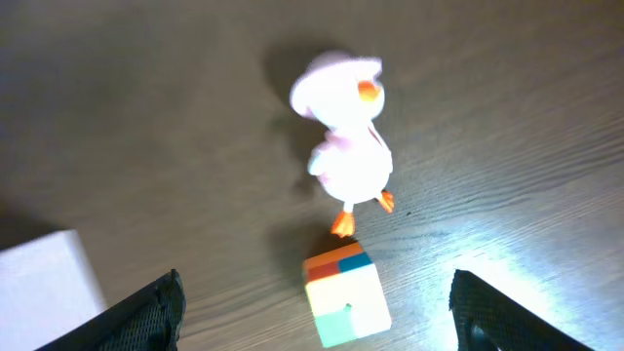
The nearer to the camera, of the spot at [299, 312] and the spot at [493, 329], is the spot at [493, 329].
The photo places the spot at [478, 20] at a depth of 26 centimetres.
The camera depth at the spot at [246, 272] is 27 centimetres.
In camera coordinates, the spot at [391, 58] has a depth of 26 centimetres.
